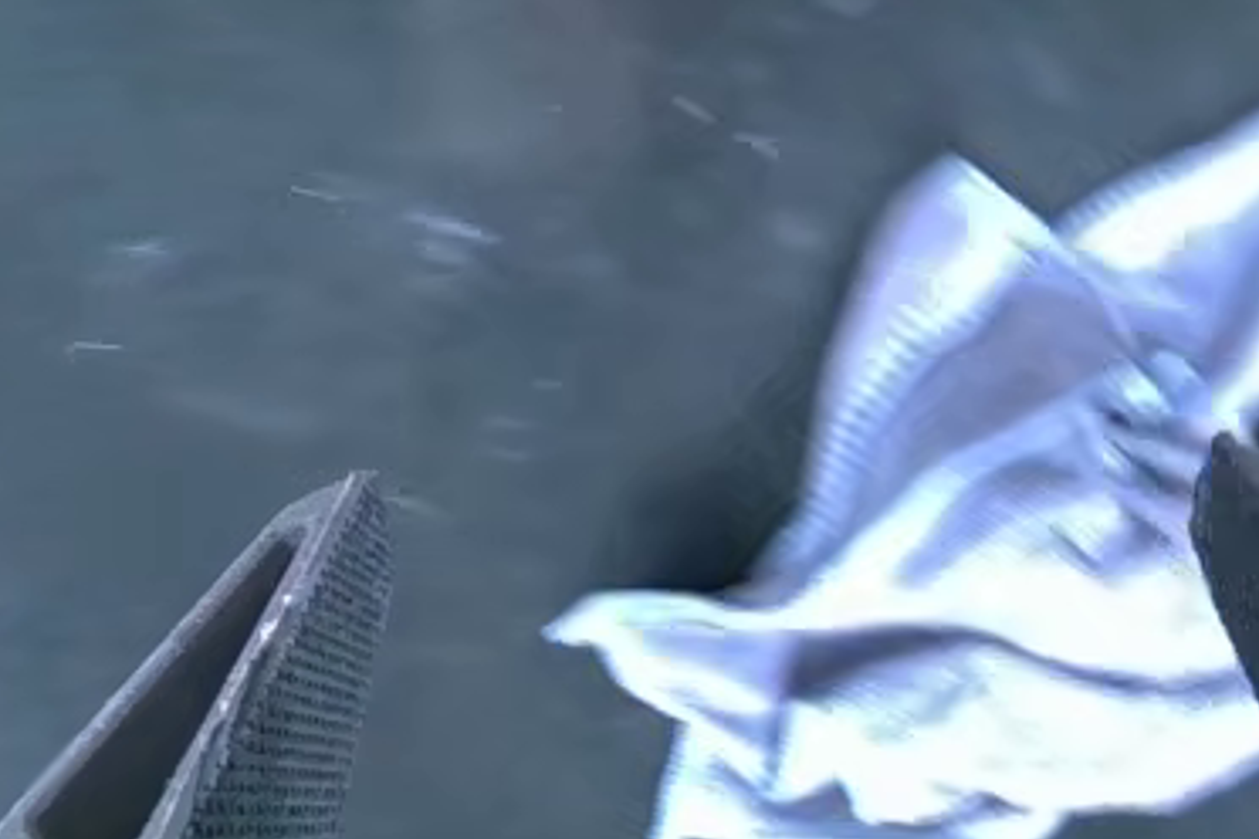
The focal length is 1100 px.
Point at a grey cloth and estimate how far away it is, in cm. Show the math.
Pixel: (962, 681)
Endpoints: (945, 164), (1190, 798)
Size in pixels = √((1190 − 945)² + (798 − 164)²) = 680 px
Actual size ≈ 13.7 cm
Depth = focal length × actual size ÷ size in pixels = 1100 × 13.7 ÷ 680 = 22.2 cm
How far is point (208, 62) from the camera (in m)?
0.199
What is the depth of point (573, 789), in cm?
25.2
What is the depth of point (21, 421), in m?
0.210
